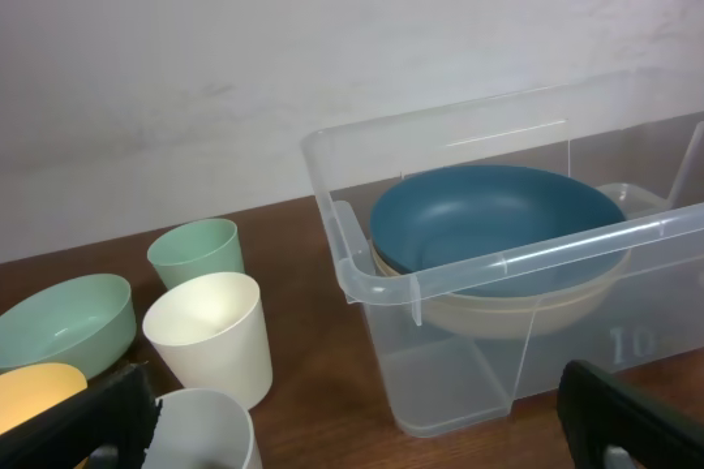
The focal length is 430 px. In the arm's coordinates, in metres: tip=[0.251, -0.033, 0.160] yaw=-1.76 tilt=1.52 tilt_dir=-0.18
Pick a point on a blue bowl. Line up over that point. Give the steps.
Blue bowl: pixel (497, 227)
Where the gripper would land: below the picture
Error right in the picture ≈ 0.114 m
Error up in the picture ≈ 0.301 m
Picture right, in the arm's axes = (cos(yaw), sin(yaw)) = (cos(-1.76), sin(-1.76)) = (-0.188, -0.982)
Picture up, in the arm's axes = (-sin(yaw), cos(yaw)) = (0.982, -0.188)
Move = error right × picture right + error up × picture up = 0.114 × (-0.188, -0.982) + 0.301 × (0.982, -0.188) = (0.274, -0.169) m
New position = tip + move = (0.251, -0.033) + (0.274, -0.169) = (0.525, -0.202) m
Length of the move = √(0.274² + (-0.169)²) = 0.322 m
Lined up to begin with (within 0.02 m)? 0.322 ≥ 0.02, so no
